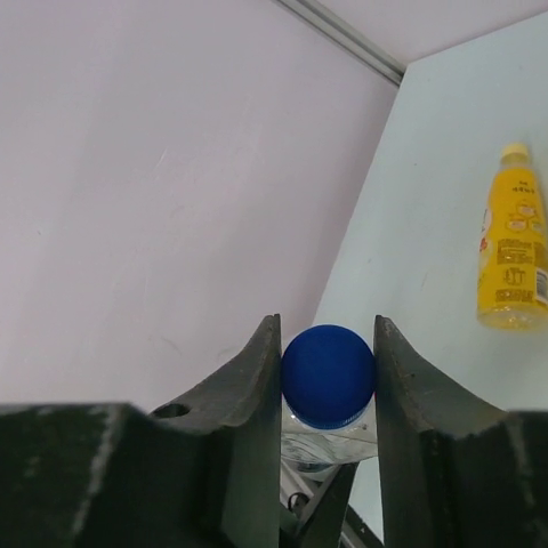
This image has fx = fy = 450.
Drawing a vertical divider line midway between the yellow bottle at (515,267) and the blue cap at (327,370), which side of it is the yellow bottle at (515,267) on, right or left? right
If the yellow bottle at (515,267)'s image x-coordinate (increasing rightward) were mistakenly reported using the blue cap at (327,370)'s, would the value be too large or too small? too small
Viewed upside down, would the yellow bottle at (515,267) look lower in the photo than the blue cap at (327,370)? yes
